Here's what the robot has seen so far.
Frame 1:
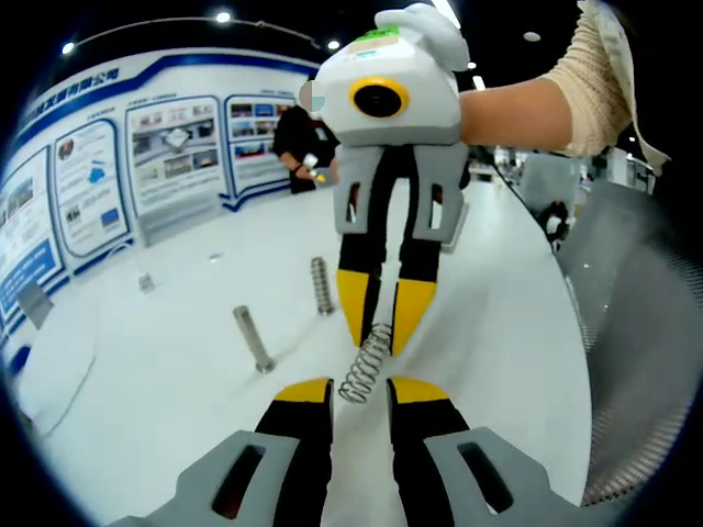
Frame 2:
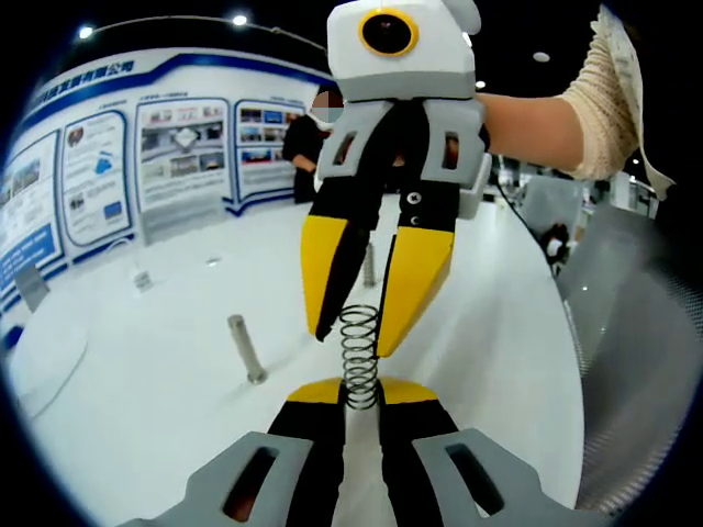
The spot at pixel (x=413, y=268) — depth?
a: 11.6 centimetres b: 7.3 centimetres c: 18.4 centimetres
b
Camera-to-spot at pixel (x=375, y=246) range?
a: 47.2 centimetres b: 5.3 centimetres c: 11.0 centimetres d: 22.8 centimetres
a
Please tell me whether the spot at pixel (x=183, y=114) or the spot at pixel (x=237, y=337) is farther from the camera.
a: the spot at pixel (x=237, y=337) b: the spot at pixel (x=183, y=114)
b
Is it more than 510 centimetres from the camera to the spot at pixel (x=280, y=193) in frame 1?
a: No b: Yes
a
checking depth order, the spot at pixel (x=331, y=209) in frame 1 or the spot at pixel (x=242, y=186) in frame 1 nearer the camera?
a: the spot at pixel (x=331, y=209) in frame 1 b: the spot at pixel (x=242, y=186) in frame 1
a
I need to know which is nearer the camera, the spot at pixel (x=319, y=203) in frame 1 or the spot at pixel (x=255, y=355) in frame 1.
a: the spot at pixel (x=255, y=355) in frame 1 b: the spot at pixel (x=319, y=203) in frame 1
a
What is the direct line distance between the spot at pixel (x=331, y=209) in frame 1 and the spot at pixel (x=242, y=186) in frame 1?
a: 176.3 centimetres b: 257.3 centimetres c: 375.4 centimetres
a
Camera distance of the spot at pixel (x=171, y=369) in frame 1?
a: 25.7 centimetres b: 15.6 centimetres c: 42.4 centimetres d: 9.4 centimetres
b
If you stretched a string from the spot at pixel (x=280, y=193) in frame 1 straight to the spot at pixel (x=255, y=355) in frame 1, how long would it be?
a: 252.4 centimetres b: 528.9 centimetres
a
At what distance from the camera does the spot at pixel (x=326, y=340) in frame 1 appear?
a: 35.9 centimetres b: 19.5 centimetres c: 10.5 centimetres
b
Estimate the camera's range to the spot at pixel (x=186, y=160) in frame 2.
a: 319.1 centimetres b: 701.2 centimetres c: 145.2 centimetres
c
